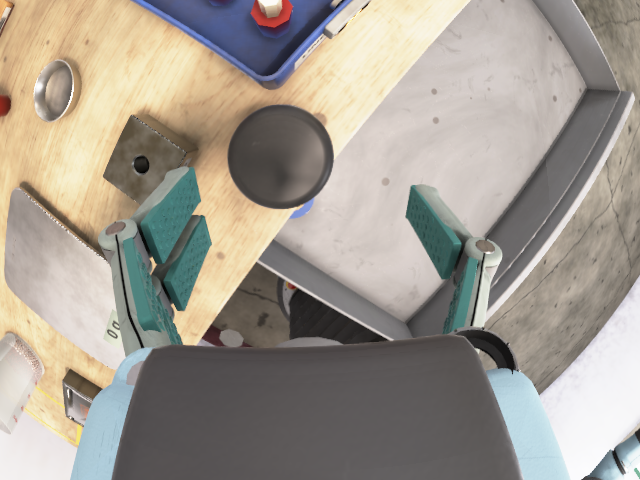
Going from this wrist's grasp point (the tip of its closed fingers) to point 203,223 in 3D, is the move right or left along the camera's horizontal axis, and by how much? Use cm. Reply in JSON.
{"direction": "left", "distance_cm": 5.1}

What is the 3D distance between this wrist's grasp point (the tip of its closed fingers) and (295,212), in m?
0.267

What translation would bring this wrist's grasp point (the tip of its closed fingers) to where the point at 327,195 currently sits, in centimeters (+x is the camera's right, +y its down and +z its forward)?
(1.7, -5.0, 27.9)

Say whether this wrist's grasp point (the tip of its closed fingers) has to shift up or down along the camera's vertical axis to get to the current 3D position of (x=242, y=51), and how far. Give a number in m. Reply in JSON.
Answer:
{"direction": "up", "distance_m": 0.138}

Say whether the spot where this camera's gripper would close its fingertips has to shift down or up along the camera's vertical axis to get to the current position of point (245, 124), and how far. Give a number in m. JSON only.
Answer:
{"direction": "up", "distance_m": 0.057}

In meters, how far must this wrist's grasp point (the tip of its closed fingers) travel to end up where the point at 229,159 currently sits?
0.075

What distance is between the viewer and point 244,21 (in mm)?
186

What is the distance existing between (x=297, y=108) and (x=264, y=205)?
2.57 inches

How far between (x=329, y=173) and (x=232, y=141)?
65 mm

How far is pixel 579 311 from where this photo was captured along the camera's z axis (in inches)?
66.93

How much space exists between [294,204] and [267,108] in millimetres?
64

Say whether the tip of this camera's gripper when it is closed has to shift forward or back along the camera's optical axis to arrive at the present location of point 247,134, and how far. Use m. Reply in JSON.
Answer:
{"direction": "forward", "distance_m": 0.035}

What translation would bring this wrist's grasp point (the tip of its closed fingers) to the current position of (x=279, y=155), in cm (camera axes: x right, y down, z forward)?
(-1.8, -3.9, 4.1)

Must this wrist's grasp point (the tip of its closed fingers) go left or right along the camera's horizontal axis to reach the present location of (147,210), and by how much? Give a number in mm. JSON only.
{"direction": "left", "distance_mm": 55}

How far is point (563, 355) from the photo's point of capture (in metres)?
1.917

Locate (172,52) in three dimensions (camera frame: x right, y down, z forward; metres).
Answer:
(-0.124, -0.158, 0.191)

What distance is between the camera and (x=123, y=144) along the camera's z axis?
0.617ft

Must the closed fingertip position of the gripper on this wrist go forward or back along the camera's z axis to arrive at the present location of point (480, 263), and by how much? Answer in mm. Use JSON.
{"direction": "back", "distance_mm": 43}

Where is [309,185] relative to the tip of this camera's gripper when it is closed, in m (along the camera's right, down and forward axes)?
(0.000, -0.021, 0.051)

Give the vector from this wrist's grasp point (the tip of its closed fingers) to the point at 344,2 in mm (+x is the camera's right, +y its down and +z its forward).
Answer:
(22, -136, 10)
